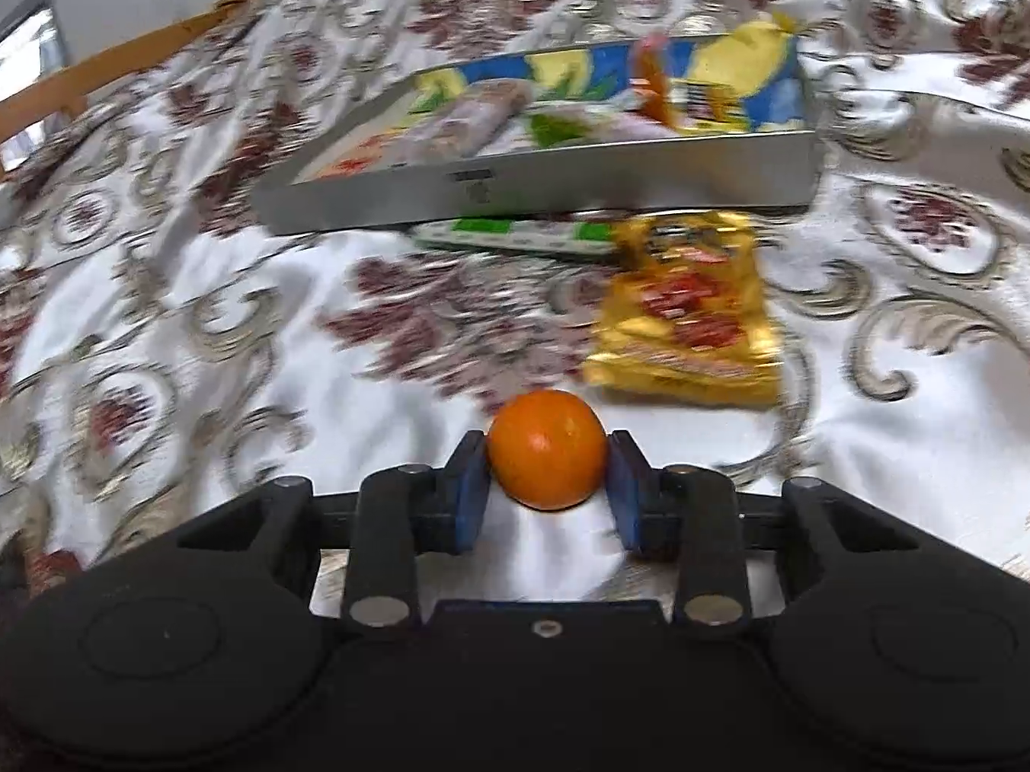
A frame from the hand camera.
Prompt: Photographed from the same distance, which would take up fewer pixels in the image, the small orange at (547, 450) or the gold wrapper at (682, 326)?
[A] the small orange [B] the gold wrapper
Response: [A]

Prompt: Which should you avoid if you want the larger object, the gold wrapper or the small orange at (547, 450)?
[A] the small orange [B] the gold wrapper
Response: [A]

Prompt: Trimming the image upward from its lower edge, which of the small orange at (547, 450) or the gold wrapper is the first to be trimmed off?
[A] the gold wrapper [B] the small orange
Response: [B]

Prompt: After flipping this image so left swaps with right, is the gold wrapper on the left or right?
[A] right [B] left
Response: [B]

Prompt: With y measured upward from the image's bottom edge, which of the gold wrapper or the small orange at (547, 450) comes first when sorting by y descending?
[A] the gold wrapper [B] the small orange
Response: [A]

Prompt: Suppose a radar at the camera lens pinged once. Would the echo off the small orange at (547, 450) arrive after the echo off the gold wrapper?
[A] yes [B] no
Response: [B]

